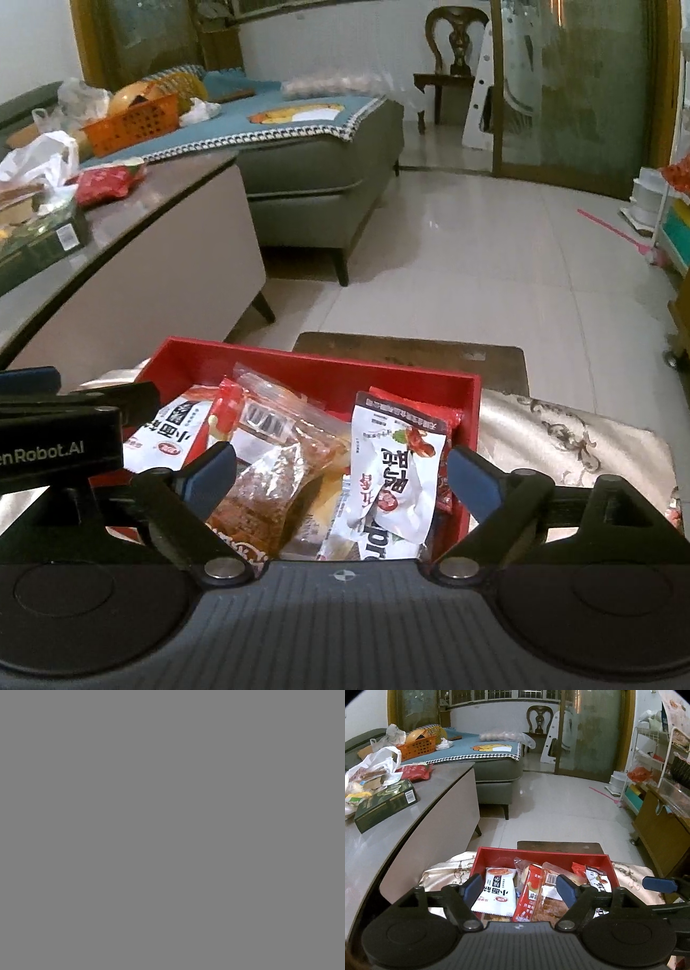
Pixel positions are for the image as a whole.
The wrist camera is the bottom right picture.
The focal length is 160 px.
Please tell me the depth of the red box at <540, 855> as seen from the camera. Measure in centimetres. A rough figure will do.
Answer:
About 32 centimetres
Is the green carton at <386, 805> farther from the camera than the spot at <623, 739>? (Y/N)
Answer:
N
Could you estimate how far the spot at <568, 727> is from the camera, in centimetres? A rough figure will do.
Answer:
About 137 centimetres
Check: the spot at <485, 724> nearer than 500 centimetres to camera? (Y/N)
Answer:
Y
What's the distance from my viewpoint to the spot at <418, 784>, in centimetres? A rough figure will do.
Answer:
About 44 centimetres
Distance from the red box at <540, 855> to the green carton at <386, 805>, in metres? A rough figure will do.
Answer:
About 0.38 metres
